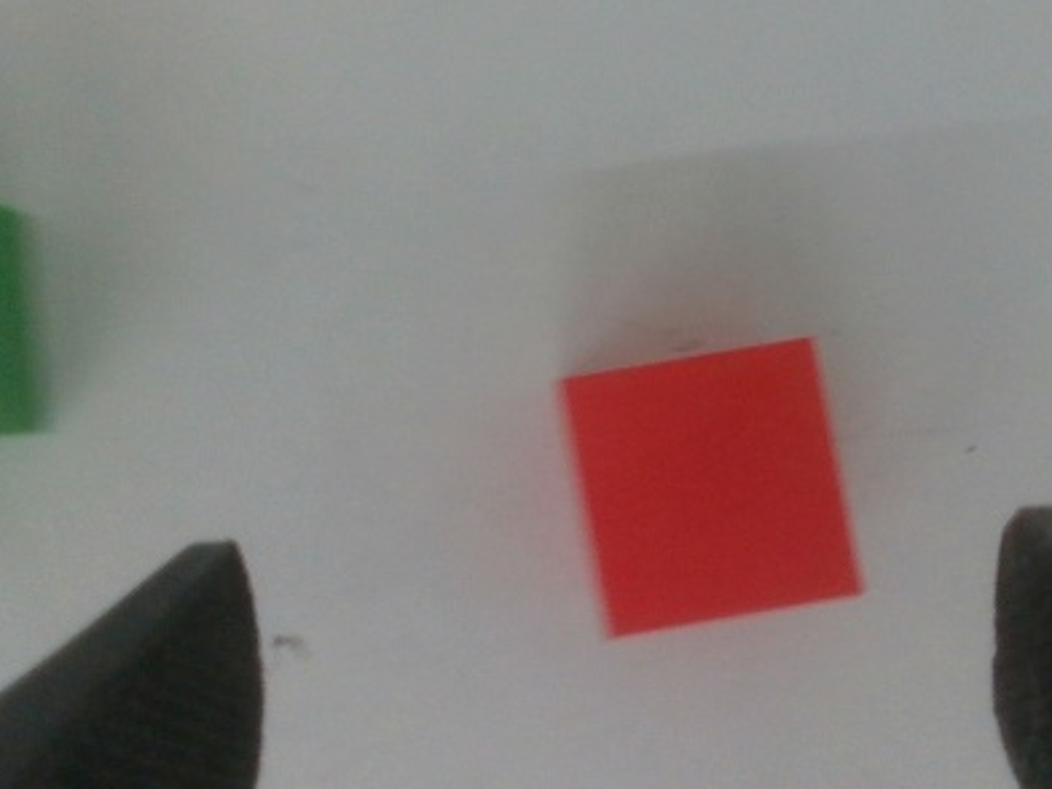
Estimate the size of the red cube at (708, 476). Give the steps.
Physical size: about 4.8 cm
Edges: (687, 357), (734, 616)
Apparent size = sqrt((734 - 687)^2 + (616 - 357)^2) = 263 px
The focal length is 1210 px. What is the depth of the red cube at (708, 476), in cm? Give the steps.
Distance = focal length * physical size / apparent size = 1210 * 4.8 / 263 = 22.1 cm
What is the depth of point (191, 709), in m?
0.100
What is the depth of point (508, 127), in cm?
28.1
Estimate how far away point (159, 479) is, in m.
0.269
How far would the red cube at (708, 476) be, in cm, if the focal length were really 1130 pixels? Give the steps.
Distance = focal length * physical size / apparent size = 1130 * 4.8 / 263 = 20.6 cm
